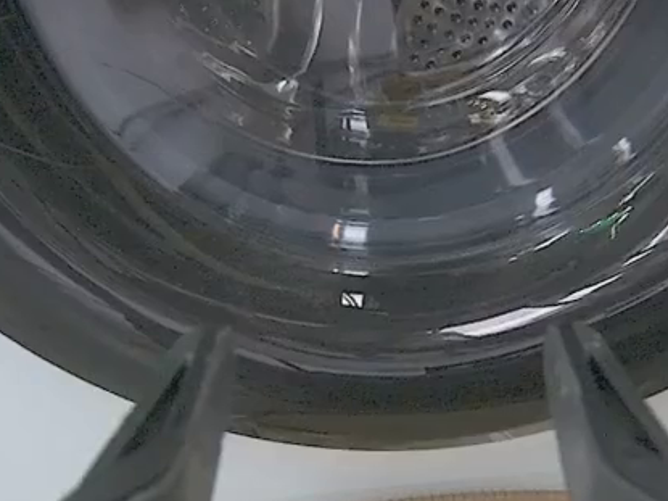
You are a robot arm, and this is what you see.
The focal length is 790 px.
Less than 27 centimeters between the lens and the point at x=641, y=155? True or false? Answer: false
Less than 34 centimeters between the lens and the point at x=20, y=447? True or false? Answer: false
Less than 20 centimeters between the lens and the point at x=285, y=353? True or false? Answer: false
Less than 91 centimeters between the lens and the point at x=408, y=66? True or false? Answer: true
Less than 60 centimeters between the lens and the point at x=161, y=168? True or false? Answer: true
